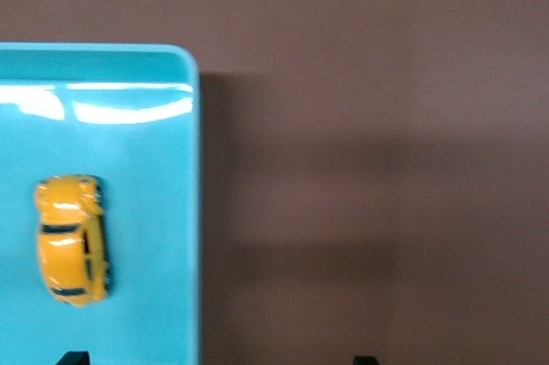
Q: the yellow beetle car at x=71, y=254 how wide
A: 4.6 cm
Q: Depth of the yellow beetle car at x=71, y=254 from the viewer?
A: 31.7 cm
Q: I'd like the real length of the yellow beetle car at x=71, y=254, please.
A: 9.9 cm
